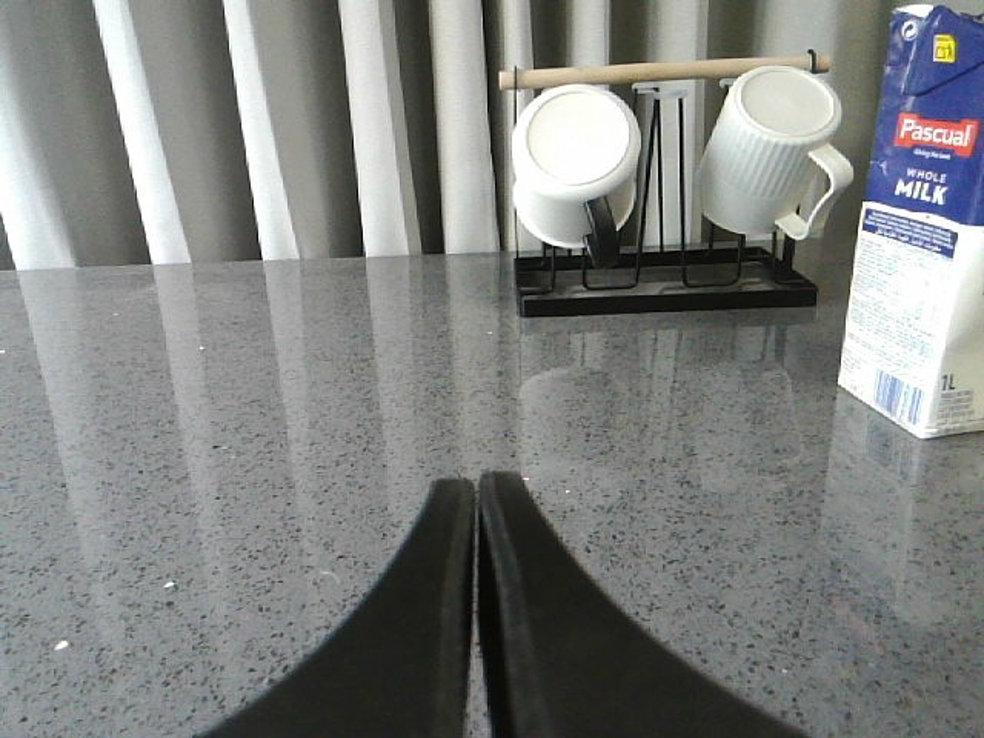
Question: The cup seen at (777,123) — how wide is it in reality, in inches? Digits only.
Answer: 3.8

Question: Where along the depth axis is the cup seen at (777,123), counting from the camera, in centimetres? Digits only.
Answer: 49.9

